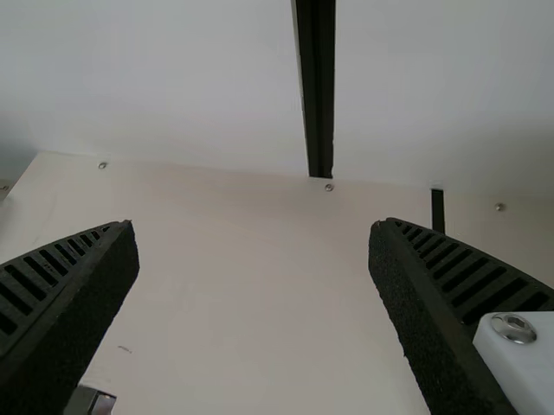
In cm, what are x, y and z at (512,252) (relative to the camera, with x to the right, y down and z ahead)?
(32.6, 6.4, 46.6)

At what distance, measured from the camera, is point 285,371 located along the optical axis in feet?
1.391

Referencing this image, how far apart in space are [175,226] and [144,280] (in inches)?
3.85

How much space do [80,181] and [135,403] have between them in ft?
1.360

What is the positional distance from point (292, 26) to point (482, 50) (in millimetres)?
195

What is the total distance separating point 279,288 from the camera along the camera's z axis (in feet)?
1.581

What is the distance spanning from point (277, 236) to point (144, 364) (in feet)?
0.834

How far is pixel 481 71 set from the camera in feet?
1.173

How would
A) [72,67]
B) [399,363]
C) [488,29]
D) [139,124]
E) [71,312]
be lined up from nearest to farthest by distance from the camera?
[71,312]
[488,29]
[399,363]
[72,67]
[139,124]

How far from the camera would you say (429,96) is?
0.396 m

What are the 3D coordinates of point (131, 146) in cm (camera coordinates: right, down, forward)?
(-26.8, -11.1, 61.9)

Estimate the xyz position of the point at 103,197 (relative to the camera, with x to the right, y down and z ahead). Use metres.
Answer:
(-0.315, -0.017, 0.612)

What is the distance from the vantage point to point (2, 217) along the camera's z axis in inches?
24.25

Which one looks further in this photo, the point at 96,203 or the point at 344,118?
the point at 96,203

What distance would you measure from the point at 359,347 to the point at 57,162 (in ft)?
2.156

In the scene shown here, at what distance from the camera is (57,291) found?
0.247 feet

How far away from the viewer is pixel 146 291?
0.504 meters

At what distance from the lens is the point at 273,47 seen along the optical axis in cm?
38.6

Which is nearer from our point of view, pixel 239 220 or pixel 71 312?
pixel 71 312

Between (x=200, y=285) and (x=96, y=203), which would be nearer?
(x=200, y=285)

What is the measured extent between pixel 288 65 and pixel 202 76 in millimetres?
120

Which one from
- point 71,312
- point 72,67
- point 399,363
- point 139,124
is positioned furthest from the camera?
point 139,124

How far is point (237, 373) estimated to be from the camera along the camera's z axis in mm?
430
